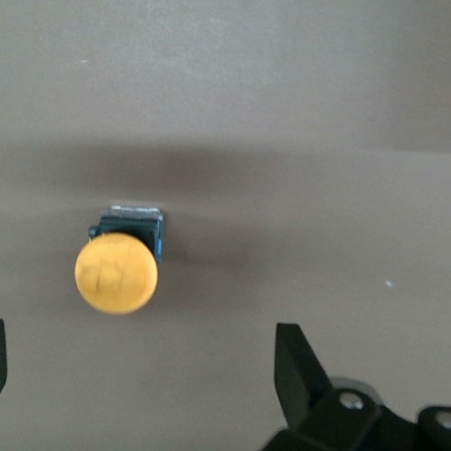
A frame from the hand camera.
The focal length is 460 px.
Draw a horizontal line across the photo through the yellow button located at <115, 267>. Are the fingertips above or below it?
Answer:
below
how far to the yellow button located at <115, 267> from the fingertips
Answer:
about 5.5 centimeters
